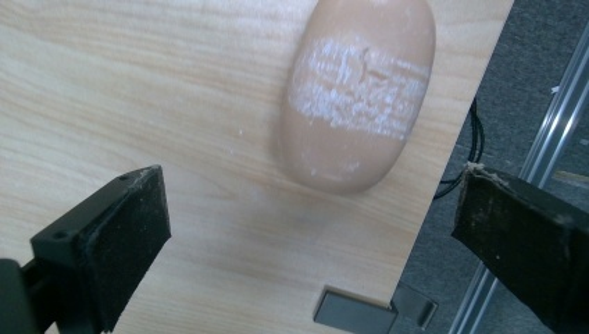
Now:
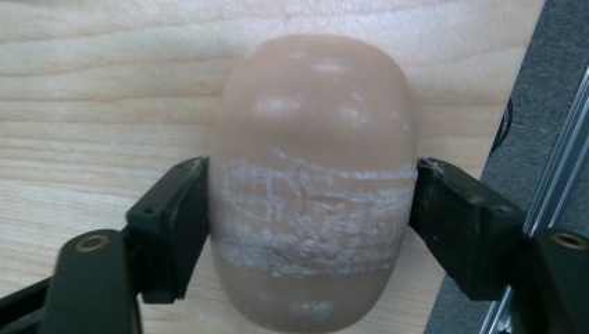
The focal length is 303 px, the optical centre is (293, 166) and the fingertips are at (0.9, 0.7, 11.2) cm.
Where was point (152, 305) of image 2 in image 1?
[219, 184]
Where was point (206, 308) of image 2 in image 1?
[260, 191]
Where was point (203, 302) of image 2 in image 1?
[259, 186]
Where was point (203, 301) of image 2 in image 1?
[259, 185]
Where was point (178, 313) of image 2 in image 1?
[238, 194]
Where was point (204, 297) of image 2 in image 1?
[261, 181]
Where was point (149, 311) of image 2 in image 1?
[215, 189]
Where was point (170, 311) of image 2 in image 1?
[232, 190]
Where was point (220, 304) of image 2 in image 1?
[272, 188]
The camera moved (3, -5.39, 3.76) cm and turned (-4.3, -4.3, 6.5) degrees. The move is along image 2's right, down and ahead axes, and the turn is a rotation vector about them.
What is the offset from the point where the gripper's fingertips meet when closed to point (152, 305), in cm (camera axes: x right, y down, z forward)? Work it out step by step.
Same point in image 1: (219, 184)
Lens distortion: small
Corrected for the turn = (219, 184) rotated by (4.3, 4.3, -6.5) degrees = (244, 168)
Shift in y = 168 - 305 = -137 px
Pixels from centre = 168 - 166 = 2 px
Depth = (focal length · move down - pixels from centre · move ahead) / shift = (303 · (-5.39) - 2 · 3.76) / (-137) = (-1633.17 - 7.52) / (-137) = -1640.69 / (-137) = 12.0 cm
Right of the camera = (x - centre x) · depth / focal length = (152 - 293) · 12.0 / 303 = -5.6 cm
Down from the camera = (y - centre y) · depth / focal length = (305 - 166) · 12.0 / 303 = 5.5 cm
From the fingertips = (right, down, depth) - fingertips = (-5.6, 5.5, 12.0) - (0.9, 0.7, 11.2) = (-6.5, 4.8, 0.8) cm
Between the fingers? no
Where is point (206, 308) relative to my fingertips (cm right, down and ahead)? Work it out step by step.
Same point in image 1: (260, 191)
Lens distortion: small
Corrected for the turn = (260, 191) rotated by (4.3, 4.3, -6.5) degrees = (285, 170)
Shift in y = 170 - 308 = -138 px
Pixels from centre = 170 - 166 = 4 px
Depth = (focal length · move down - pixels from centre · move ahead) / shift = (303 · (-5.39) - 4 · 3.76) / (-138) = (-1633.17 - 15.04) / (-138) = -1648.21 / (-138) = 11.9 cm
Right of the camera = (x - centre x) · depth / focal length = (206 - 293) · 11.9 / 303 = -3.4 cm
Down from the camera = (y - centre y) · depth / focal length = (308 - 166) · 11.9 / 303 = 5.6 cm
From the fingertips = (right, down, depth) - fingertips = (-3.4, 5.6, 11.9) - (0.9, 0.7, 11.2) = (-4.3, 4.9, 0.7) cm
Between the fingers? no
